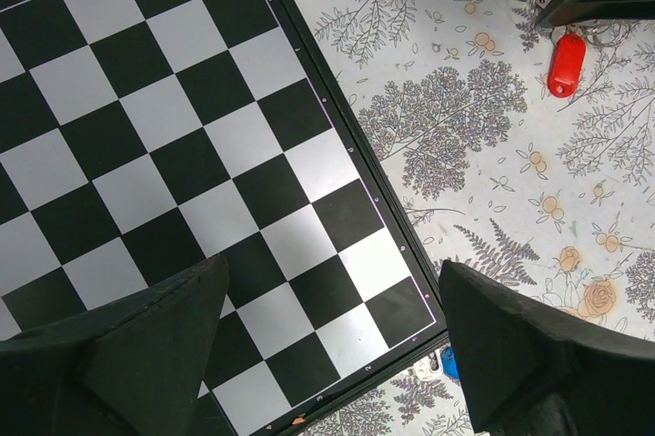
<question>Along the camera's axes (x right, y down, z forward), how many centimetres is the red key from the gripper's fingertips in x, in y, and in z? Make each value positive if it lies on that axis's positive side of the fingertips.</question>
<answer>(17.9, -15.1, 14.1)</answer>
